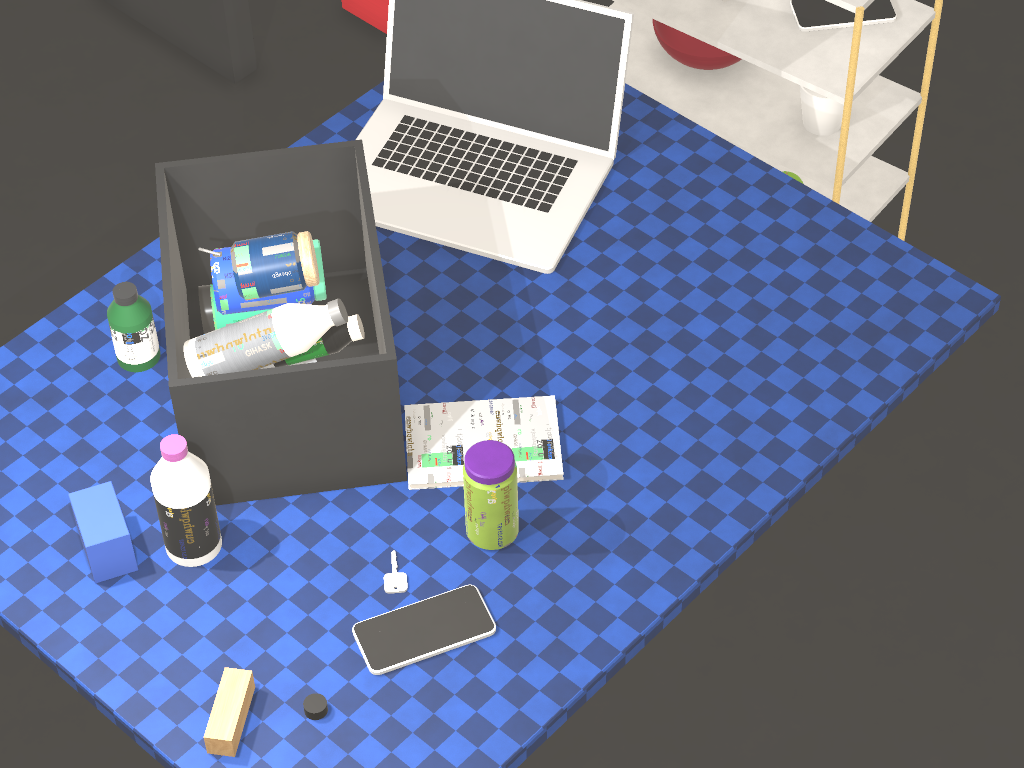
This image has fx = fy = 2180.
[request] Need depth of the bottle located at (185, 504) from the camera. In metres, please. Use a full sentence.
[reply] The camera's distance to the bottle located at (185, 504) comes out to 2.49 m.
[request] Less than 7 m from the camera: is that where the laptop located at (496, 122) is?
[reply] yes
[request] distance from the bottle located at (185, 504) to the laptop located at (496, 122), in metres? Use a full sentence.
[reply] The distance from the bottle located at (185, 504) to the laptop located at (496, 122) is 0.84 m.
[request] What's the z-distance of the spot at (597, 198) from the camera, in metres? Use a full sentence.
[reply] The estimated depth of the spot at (597, 198) from the camera is 2.98 m.
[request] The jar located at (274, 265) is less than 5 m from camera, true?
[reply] yes
